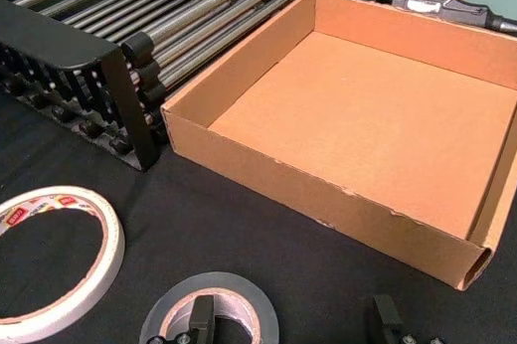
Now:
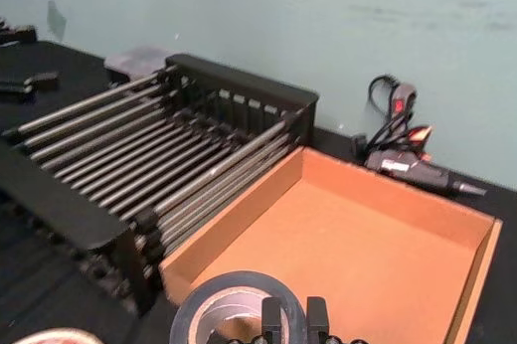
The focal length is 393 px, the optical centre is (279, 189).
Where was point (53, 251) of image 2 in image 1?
[38, 114]
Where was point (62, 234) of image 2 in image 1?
[34, 57]
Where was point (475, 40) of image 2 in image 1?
out of view
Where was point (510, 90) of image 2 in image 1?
out of view
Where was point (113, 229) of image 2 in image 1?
[97, 48]
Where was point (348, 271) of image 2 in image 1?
[377, 117]
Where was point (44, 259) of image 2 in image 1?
[29, 125]
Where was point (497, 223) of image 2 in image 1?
out of view
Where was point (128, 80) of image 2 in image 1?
out of view
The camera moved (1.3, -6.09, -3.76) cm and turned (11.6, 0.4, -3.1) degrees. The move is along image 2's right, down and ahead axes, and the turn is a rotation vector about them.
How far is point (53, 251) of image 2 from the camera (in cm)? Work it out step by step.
In image 1: (38, 114)
Lens distortion: small
Without the rotation = (38, 114) rotated by (-11.6, -0.4, 3.1) degrees = (42, 182)
Parallax in y = 182 - 251 = -69 px
Pixels from centre = 182 - 189 = -7 px
Depth = (focal length · move down - pixels from centre · move ahead) / parallax = (393 · (-6.09) - (-7) · (-3.76)) / (-69) = (-2393.37 - 26.32) / (-69) = -2419.69 / (-69) = 35.1 cm
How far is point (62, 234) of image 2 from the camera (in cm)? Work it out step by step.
In image 1: (34, 57)
Lens distortion: small
Without the rotation = (34, 57) rotated by (-11.6, -0.4, 3.1) degrees = (47, 128)
Parallax in y = 128 - 234 = -106 px
Pixels from centre = 128 - 189 = -61 px
Depth = (focal length · move down - pixels from centre · move ahead) / parallax = (393 · (-6.09) - (-61) · (-3.76)) / (-106) = (-2393.37 - 229.36) / (-106) = -2622.73 / (-106) = 24.7 cm
